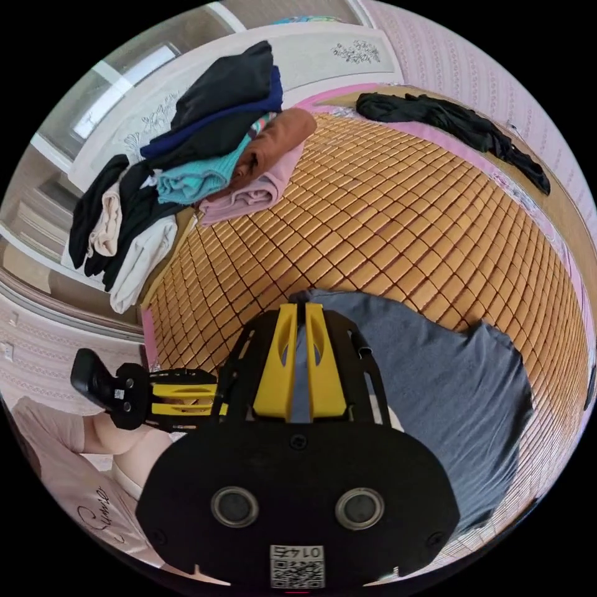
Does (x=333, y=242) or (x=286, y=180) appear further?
(x=286, y=180)

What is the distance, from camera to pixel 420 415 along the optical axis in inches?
5.65

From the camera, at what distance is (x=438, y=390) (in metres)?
0.144

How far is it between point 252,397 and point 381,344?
16.2cm

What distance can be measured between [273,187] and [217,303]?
0.716ft

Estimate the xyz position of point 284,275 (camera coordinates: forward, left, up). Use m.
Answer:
(0.246, 0.021, 0.044)

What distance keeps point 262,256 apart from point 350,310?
6.33 inches

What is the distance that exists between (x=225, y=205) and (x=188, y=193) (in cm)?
9.1

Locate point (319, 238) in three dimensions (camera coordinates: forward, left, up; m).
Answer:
(0.242, -0.029, 0.098)

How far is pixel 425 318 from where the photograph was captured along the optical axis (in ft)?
0.550

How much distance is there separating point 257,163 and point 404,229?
239 millimetres

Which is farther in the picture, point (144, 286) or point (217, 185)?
point (144, 286)

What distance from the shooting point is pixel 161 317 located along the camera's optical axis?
1.090 ft

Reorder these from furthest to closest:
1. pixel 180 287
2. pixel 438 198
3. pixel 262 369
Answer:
pixel 180 287 > pixel 438 198 > pixel 262 369

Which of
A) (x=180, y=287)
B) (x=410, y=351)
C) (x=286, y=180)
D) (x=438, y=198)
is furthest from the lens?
(x=180, y=287)

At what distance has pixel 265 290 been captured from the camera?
9.83 inches

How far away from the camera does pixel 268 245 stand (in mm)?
270

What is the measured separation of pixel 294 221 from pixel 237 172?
0.130 m

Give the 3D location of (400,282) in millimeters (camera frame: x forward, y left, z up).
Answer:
(190, -123, 29)

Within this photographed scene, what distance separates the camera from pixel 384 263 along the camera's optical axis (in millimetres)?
202

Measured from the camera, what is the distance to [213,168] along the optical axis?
196mm

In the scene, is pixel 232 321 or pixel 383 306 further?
pixel 232 321

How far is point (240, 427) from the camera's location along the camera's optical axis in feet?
0.154
